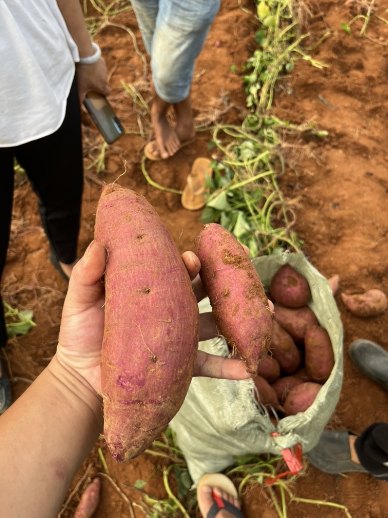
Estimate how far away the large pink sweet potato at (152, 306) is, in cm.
32.2
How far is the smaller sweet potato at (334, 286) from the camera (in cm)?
62.3
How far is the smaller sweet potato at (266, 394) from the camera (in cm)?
48.9
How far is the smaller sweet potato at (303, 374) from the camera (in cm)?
54.2
